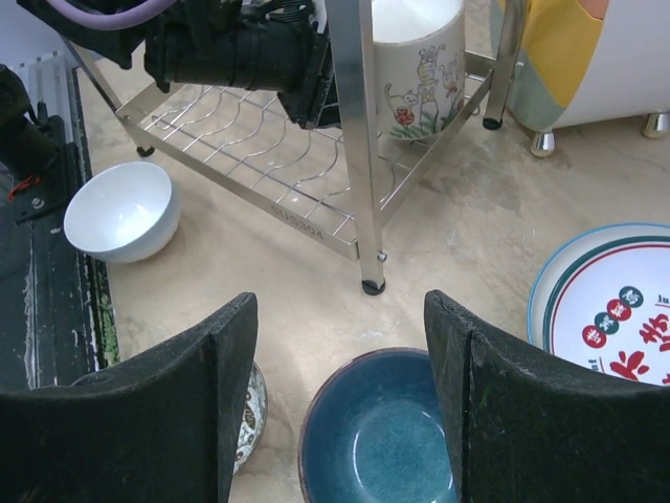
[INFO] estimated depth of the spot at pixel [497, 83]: 453 millimeters
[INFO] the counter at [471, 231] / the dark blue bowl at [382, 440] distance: 226 millimeters
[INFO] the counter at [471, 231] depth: 428 millimeters
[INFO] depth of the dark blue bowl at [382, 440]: 328 millimeters
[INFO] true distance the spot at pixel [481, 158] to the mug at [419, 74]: 151 millimeters
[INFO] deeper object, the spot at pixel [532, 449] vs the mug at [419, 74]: the mug at [419, 74]
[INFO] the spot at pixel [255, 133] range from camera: 555 millimeters
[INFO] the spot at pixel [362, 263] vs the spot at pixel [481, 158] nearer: the spot at pixel [362, 263]
